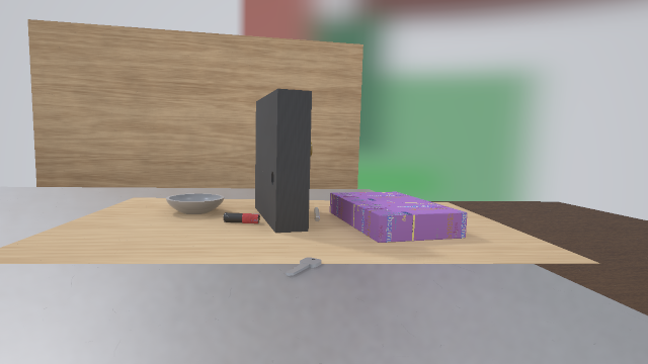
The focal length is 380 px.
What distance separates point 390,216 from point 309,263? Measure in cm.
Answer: ~14 centimeters
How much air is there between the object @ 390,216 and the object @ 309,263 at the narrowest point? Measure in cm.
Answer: ~11 centimeters
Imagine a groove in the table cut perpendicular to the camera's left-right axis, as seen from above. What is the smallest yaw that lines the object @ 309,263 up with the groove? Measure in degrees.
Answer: ~29 degrees
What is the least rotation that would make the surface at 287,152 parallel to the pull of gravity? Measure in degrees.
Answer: ~0 degrees
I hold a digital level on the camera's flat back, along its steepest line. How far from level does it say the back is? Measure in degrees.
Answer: ~84 degrees
